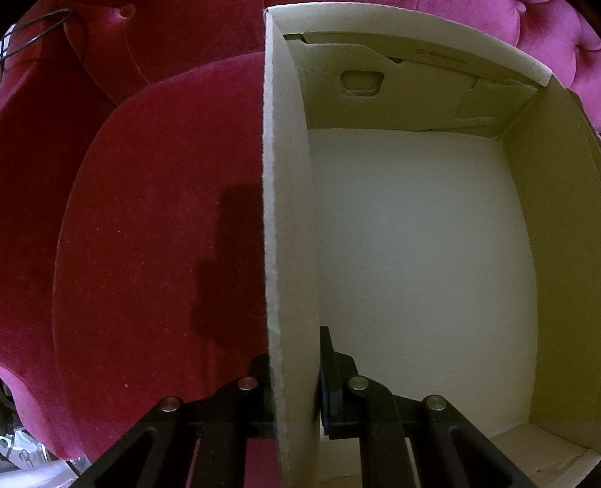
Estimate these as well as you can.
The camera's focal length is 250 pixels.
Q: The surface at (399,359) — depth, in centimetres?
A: Around 14.2 centimeters
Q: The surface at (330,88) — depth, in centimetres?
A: Around 14.8 centimeters
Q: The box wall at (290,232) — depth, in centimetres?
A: Around 7.1 centimeters
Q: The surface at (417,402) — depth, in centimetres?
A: Around 6.6 centimeters
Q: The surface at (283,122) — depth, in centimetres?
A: Around 7.8 centimeters
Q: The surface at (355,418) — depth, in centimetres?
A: Around 6.3 centimeters
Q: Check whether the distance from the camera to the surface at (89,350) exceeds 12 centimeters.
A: Yes
